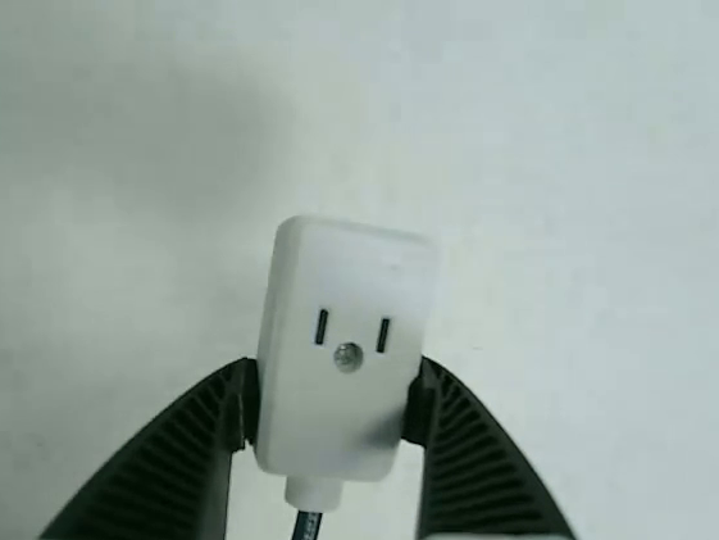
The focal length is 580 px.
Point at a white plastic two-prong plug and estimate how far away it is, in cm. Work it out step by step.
Pixel: (349, 302)
Endpoints: (317, 510), (360, 225)
Size in the image = sqrt((360 - 317)^2 + (510 - 225)^2) = 288 px
True size ≈ 6.2 cm
Distance from the camera = focal length * true size / size in the image = 580 * 6.2 / 288 = 12.5 cm
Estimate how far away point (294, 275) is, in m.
0.12
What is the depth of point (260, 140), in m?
0.17
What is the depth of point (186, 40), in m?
0.17
